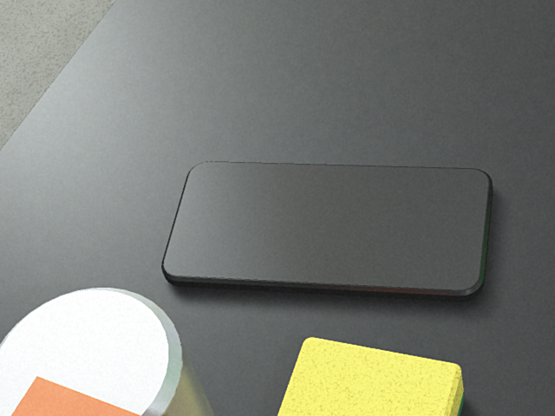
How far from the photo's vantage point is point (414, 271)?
1.828ft

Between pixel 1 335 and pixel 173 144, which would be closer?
pixel 1 335

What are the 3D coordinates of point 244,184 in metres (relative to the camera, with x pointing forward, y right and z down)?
(0.609, -0.017, -0.012)

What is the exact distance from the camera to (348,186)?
0.595 m

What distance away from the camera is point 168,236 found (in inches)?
23.90

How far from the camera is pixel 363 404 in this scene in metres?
0.499

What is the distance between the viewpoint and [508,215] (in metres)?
0.578

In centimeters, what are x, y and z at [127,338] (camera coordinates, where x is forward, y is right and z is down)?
(43.8, -5.4, 4.7)

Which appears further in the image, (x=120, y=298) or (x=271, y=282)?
(x=271, y=282)

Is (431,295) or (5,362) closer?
(5,362)

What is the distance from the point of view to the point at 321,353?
518 millimetres

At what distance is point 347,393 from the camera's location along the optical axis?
503mm

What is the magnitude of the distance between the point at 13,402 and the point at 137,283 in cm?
16.8

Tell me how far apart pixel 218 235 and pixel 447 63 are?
0.524 feet

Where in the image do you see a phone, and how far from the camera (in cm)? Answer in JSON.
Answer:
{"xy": [332, 230], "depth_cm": 58.1}

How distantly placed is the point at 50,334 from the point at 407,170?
220 mm

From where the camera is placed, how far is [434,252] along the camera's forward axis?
562mm

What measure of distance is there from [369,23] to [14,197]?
0.217 m
